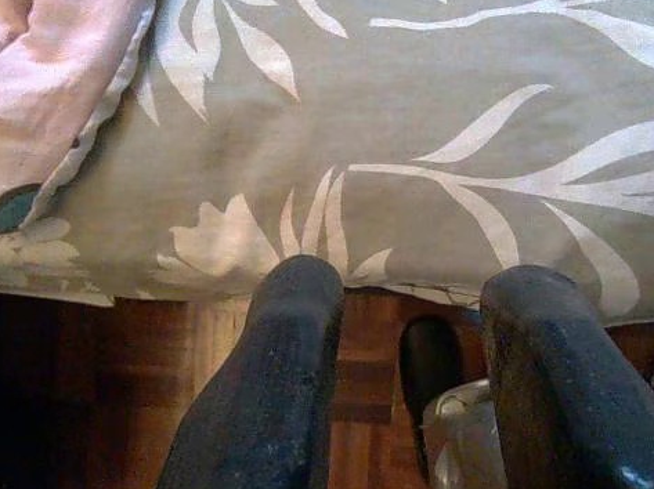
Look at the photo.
Tell me how far into the scene the spot at pixel column 188, row 20 sits, measured from the camera. I need it in centimetres. Digits only.
Answer:
22.6
Tell me how far into the scene the spot at pixel column 257, row 120 sits, measured from the camera. I need it in centimetres. Digits only.
Answer:
22.2
Tell me how far into the scene the spot at pixel column 521, row 214 sits, measured from the camera. I need it in centimetres. Digits only.
Answer:
21.4
